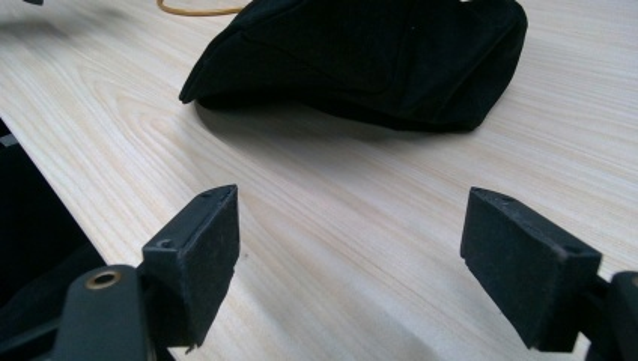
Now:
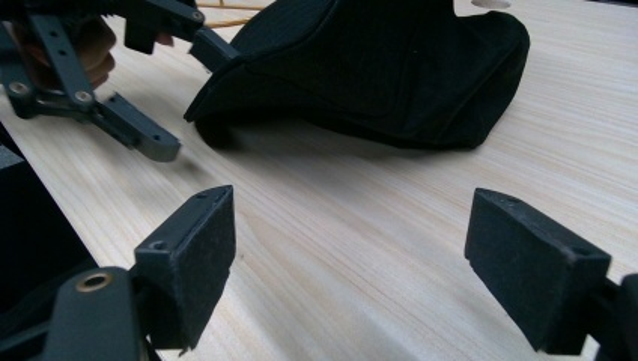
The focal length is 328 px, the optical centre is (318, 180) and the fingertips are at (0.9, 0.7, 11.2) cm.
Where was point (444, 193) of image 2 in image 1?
[442, 173]
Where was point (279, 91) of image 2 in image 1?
[274, 67]
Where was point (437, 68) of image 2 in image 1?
[435, 46]
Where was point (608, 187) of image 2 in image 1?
[605, 167]
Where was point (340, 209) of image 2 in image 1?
[338, 189]
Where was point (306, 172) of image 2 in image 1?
[302, 152]
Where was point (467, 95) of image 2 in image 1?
[464, 76]
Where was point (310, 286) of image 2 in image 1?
[307, 263]
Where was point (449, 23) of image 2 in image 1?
[448, 3]
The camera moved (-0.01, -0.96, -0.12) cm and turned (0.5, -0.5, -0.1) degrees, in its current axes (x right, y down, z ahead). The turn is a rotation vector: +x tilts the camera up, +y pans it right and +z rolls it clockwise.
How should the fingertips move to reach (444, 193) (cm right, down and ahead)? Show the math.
Same point in image 1: (442, 173)
Lens distortion: small
With the camera's turn undone = (442, 173) rotated by (-0.5, 0.5, 0.1) degrees = (445, 176)
Shift in y = 176 - 193 = -17 px
Pixels from centre = 176 - 180 = -4 px
Depth = (focal length * move down - pixels from centre * move ahead) / shift = (328 * (-0.96) - (-4) * (-0.12)) / (-17) = (-314.88 - 0.48) / (-17) = -315.36 / (-17) = 18.6 cm
Right of the camera = (x - centre x) * depth / focal length = (444 - 318) * 18.6 / 328 = 7.1 cm
Down from the camera = (y - centre y) * depth / focal length = (193 - 180) * 18.6 / 328 = 0.7 cm
Offset = (right, down, depth) - fingertips = (7.1, 0.7, 18.6) - (0.9, 0.7, 11.2) = (6.2, 0.0, 7.4) cm
Between the fingers? no
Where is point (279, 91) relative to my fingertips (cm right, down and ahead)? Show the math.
Same point in image 1: (274, 67)
Lens distortion: small
With the camera's turn undone = (274, 67) rotated by (-0.5, 0.5, 0.1) degrees = (277, 70)
Shift in y = 70 - 91 = -21 px
Pixels from centre = 70 - 180 = -110 px
Depth = (focal length * move down - pixels from centre * move ahead) / shift = (328 * (-0.96) - (-110) * (-0.12)) / (-21) = (-314.88 - 13.2) / (-21) = -328.08 / (-21) = 15.6 cm
Right of the camera = (x - centre x) * depth / focal length = (279 - 318) * 15.6 / 328 = -1.9 cm
Down from the camera = (y - centre y) * depth / focal length = (91 - 180) * 15.6 / 328 = -4.2 cm
Offset = (right, down, depth) - fingertips = (-1.9, -4.2, 15.6) - (0.9, 0.7, 11.2) = (-2.8, -4.9, 4.4) cm
Between the fingers? no
